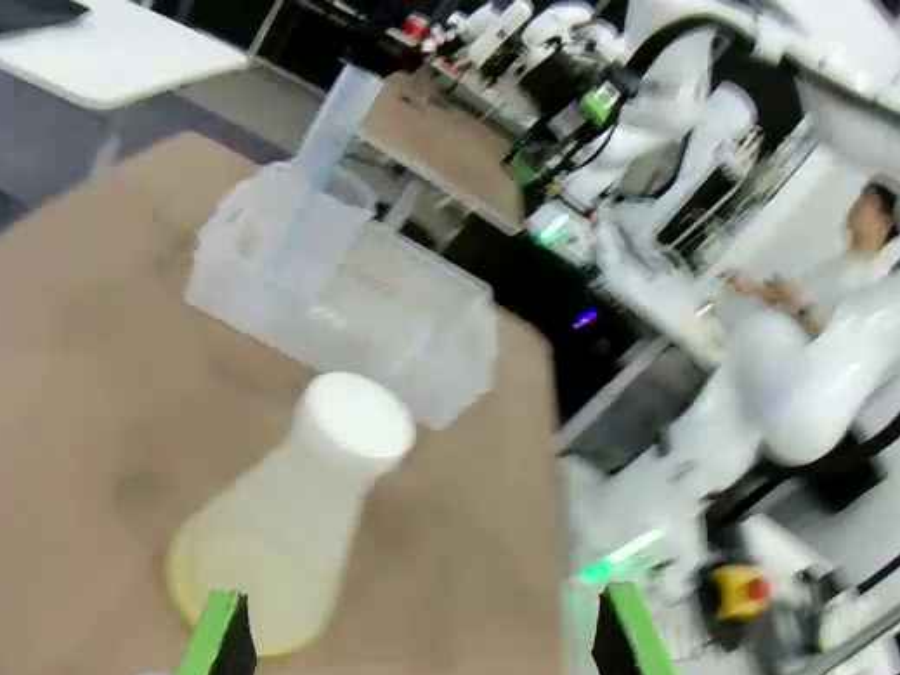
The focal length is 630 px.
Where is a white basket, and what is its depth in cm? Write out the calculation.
Location: (401, 346)
Endpoints: (208, 224), (493, 368)
Apparent span = √((493 − 208)² + (368 − 224)²) = 319 px
Actual span ≈ 29.4 cm
Distance from the camera = focal length × actual span / apparent span = 630 × 29.4 / 319 = 58.1 cm
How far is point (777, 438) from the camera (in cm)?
61.8
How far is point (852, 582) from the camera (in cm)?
210.2
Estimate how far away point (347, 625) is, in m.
0.401
